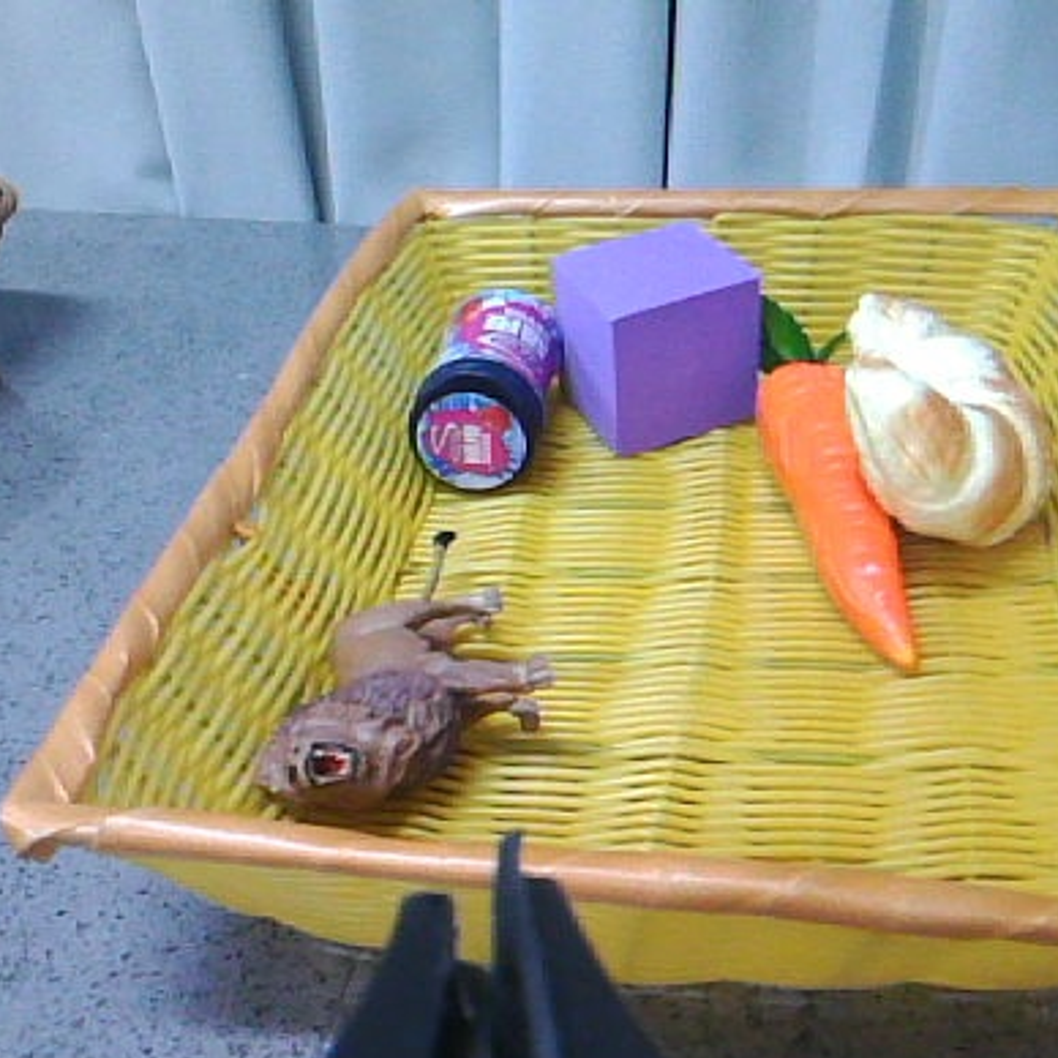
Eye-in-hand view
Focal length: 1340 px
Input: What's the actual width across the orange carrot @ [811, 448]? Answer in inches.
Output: 1.0 inches
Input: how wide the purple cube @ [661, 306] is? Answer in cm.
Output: 7.5 centimetres
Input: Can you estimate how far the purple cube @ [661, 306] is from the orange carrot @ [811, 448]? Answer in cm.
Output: 7.4 centimetres
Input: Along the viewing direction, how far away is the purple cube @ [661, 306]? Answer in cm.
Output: 47.6 centimetres
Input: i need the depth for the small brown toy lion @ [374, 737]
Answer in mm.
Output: 336 millimetres
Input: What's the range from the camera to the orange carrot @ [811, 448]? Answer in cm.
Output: 45.7 centimetres
